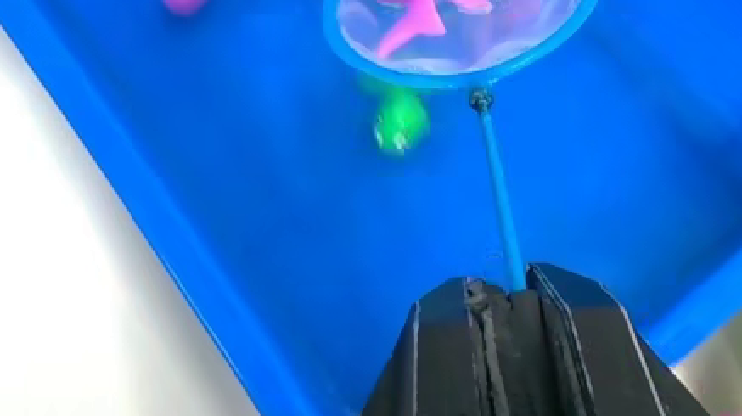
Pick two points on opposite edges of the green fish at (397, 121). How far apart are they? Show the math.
Physical span ≈ 1.8 cm
Opposite edges: (376, 117), (428, 127)
Span in pixels = √((428 − 376)² + (127 − 117)²) = 53 px
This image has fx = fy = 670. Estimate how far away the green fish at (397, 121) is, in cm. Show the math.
Distance = focal length × physical span ÷ span in pixels = 670 × 1.8 ÷ 53 = 22.8 cm
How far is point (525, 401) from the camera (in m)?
0.067
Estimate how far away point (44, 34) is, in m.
0.190
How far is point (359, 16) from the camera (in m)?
0.180
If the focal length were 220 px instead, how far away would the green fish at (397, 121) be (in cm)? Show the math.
Distance = focal length × physical span ÷ span in pixels = 220 × 1.8 ÷ 53 = 7.5 cm
